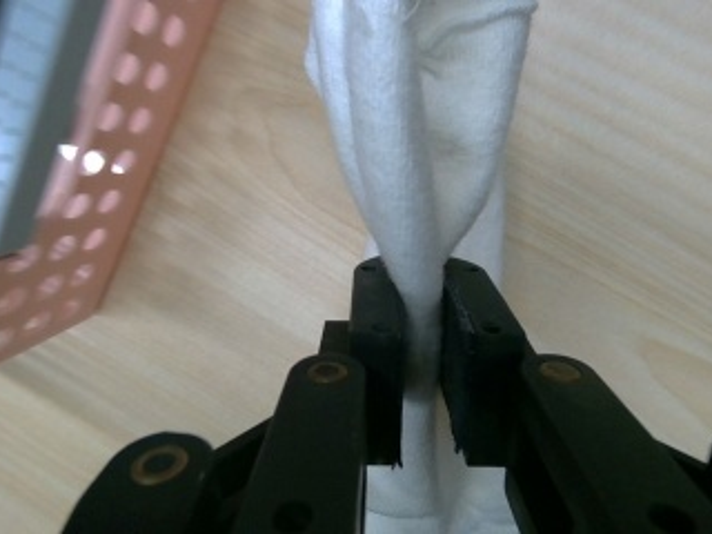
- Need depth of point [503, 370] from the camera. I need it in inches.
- 3.0 inches
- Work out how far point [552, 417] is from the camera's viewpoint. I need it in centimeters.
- 6.1 centimeters
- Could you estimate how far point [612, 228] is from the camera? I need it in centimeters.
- 16.1 centimeters
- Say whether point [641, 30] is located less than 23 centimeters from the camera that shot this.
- yes
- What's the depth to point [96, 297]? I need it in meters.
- 0.197 meters
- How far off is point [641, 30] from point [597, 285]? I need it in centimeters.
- 8.3 centimeters
